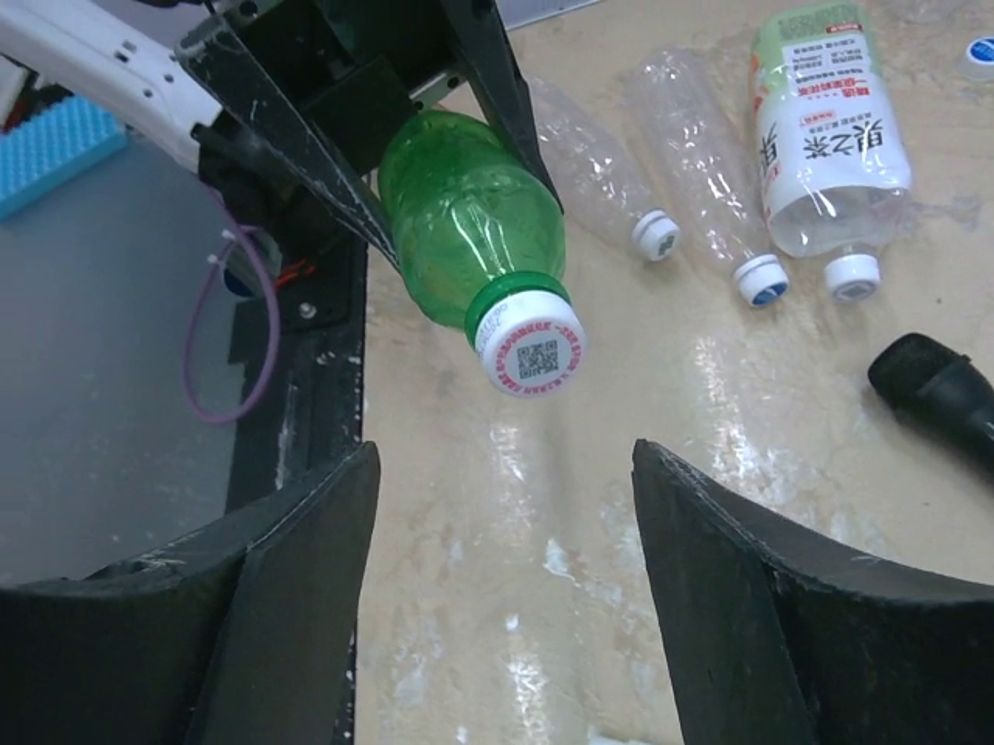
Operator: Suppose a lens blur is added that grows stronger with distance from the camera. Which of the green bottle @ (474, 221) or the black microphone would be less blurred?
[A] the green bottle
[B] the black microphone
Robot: A
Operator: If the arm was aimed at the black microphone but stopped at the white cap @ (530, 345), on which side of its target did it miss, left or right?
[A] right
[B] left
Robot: B
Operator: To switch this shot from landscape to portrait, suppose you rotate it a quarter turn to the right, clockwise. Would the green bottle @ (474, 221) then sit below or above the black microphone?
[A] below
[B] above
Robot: B
